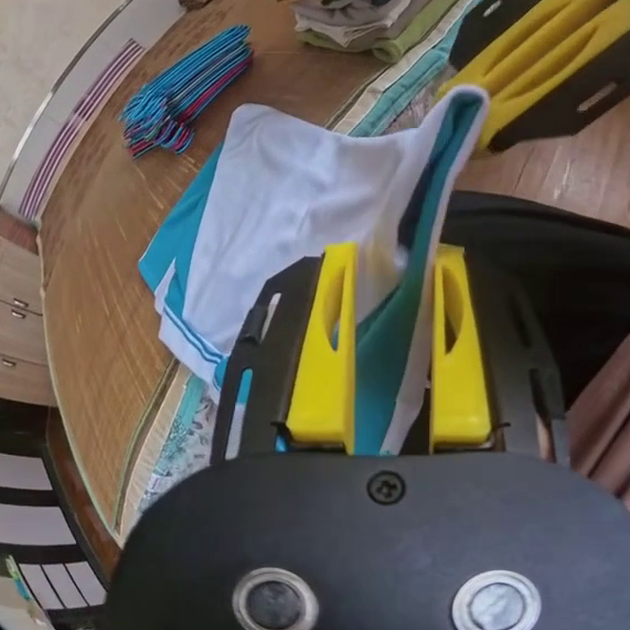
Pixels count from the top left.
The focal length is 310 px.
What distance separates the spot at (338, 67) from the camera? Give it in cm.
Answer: 52.9 centimetres
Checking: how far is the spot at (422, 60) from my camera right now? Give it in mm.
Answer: 454 millimetres
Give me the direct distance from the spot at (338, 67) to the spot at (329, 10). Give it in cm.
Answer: 13.4 centimetres
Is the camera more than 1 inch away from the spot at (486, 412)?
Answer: Yes
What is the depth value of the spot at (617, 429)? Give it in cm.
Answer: 12.1 centimetres
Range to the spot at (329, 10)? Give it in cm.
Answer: 45.1 centimetres
